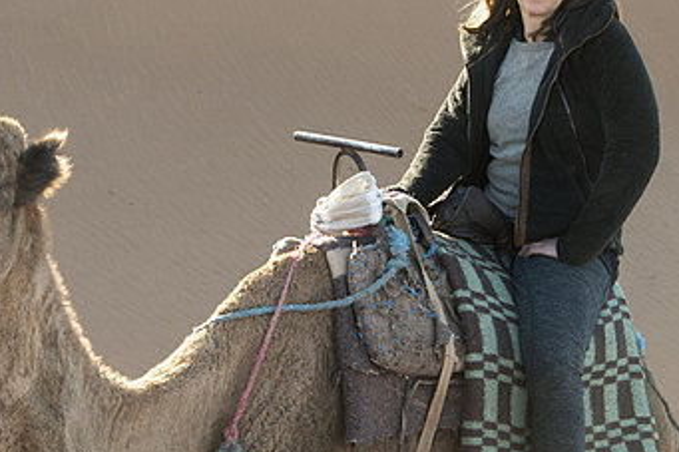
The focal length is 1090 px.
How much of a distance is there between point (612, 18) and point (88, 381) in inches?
77.0

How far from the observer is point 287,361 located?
3275mm

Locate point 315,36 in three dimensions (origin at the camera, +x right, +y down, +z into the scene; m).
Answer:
(-0.38, -3.00, 17.14)

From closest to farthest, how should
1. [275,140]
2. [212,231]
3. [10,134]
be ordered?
[10,134] → [212,231] → [275,140]

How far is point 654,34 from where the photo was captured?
1872 centimetres

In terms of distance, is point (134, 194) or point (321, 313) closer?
point (321, 313)

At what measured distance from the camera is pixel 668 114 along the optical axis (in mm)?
16886

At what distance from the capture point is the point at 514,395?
340 cm

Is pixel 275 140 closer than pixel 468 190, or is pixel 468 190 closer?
pixel 468 190

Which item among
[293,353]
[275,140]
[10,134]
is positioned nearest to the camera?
[10,134]

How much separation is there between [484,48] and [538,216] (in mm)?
660

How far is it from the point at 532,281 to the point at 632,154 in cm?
49

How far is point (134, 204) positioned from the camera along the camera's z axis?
11724mm

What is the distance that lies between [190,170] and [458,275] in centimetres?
958

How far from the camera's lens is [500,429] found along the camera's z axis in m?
3.36

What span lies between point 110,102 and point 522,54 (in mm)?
10748

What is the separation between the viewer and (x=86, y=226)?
11038 millimetres

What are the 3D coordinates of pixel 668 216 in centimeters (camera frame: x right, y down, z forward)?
(399, -14, 1368)

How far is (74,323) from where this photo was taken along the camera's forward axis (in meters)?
2.86

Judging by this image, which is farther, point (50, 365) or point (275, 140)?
point (275, 140)

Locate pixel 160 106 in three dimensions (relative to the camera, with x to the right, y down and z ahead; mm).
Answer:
(-2351, -1566, 14073)

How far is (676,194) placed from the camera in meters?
14.3

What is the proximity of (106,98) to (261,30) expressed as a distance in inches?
147
